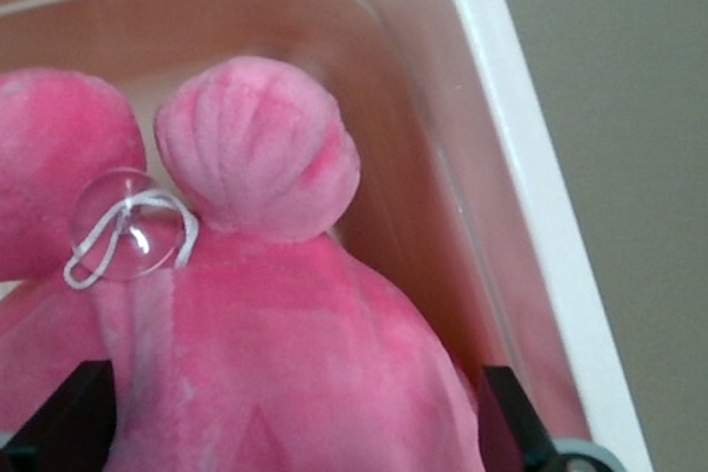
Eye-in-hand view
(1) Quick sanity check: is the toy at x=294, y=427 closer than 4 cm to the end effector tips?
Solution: yes
